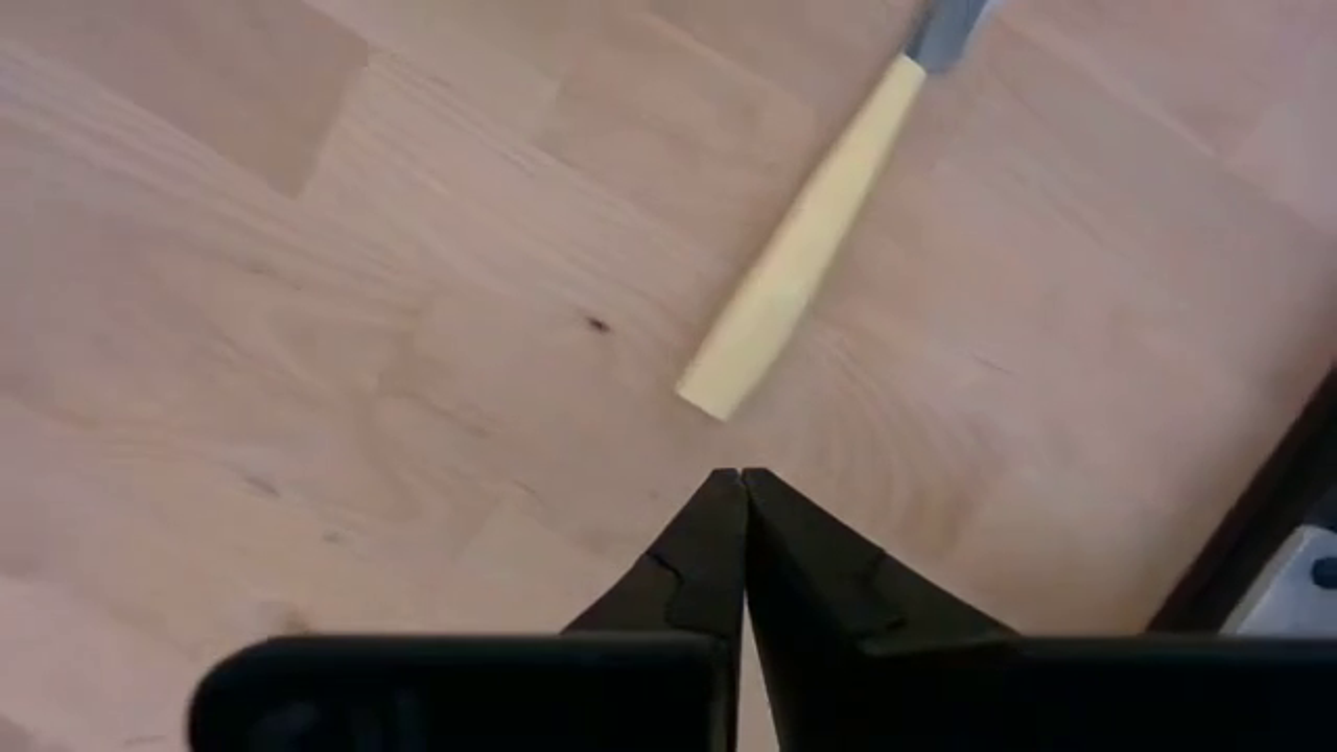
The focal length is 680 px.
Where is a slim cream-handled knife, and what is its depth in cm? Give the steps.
Location: (763, 312)
Endpoints: (808, 182), (856, 212)
Size in pixels = √((856 − 808)² + (212 − 182)²) = 57 px
Real size ≈ 1.6 cm
Depth = focal length × real size ÷ size in pixels = 680 × 1.6 ÷ 57 = 19.1 cm
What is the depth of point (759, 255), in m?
0.19
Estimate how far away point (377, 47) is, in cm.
18.7
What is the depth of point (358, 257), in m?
0.19
